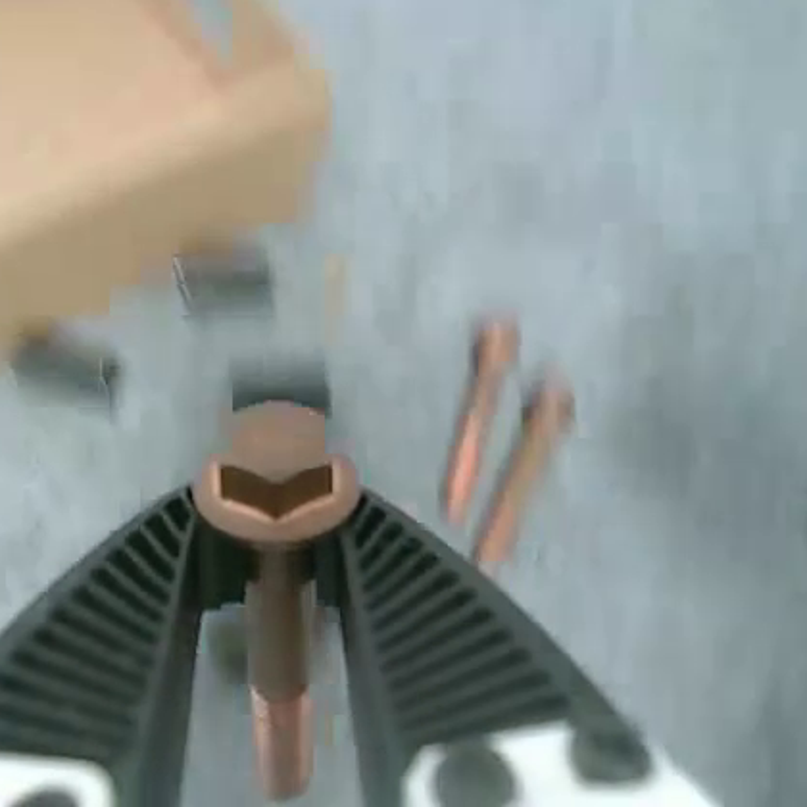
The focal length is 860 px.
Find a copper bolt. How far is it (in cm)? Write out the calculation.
Location: (498, 341)
Opposite edges: (452, 521), (502, 321)
Size in the image = √((502 - 452)² + (521 - 321)²) = 206 px
Physical size ≈ 8.1 cm
Distance = focal length · physical size / size in the image = 860 · 8.1 / 206 = 33.8 cm
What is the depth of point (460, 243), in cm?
36.8
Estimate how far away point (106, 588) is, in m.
0.100
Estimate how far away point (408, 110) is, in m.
0.402
